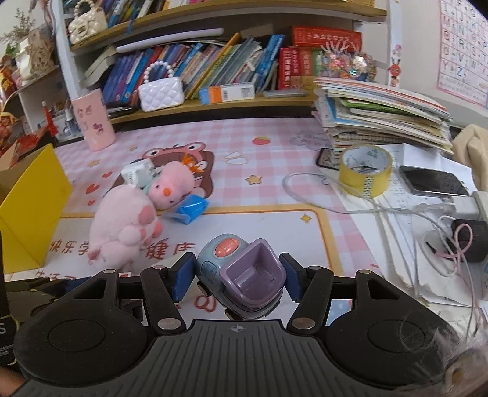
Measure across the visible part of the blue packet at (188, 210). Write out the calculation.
True size ≈ 2.8 cm
Edge pixels: (181, 202), (195, 218)
Apparent size = sqrt((195 - 181)^2 + (218 - 202)^2) = 21 px
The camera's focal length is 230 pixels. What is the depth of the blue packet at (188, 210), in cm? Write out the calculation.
Distance = focal length * true size / apparent size = 230 * 2.8 / 21 = 30.7 cm
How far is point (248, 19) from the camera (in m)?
0.510
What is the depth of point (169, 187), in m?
0.300
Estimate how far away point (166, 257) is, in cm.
25.7
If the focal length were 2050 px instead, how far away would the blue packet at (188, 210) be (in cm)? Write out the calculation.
Distance = focal length * true size / apparent size = 2050 * 2.8 / 21 = 273.3 cm
